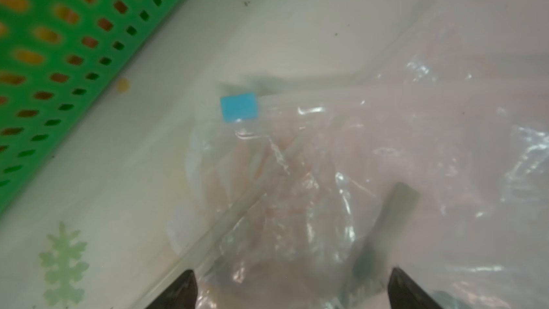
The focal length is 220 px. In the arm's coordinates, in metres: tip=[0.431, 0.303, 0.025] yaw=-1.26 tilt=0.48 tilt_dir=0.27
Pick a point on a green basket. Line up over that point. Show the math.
Green basket: at (75, 5)
Going straight down, the gripper lands at: (293, 267)
Offset right in the image: about -0.070 m
Offset up in the image: about 0.092 m
Image right, in the arm's axes = (cos(yaw), sin(yaw)) = (cos(-1.26), sin(-1.26)) = (0.306, -0.952)
Image up, in the arm's axes = (-sin(yaw), cos(yaw)) = (0.952, 0.306)
Move = offset right * image right + offset up * image up = -0.070 * (0.306, -0.952) + 0.092 * (0.952, 0.306) = (0.066, 0.095) m
Target = tip + move = (0.431, 0.303) + (0.066, 0.095) = (0.497, 0.398) m
Length of the move = sqrt(0.066^2 + 0.095^2) = 0.116 m
Already lined up (within 0.02 m)? 0.116 >= 0.02, so no
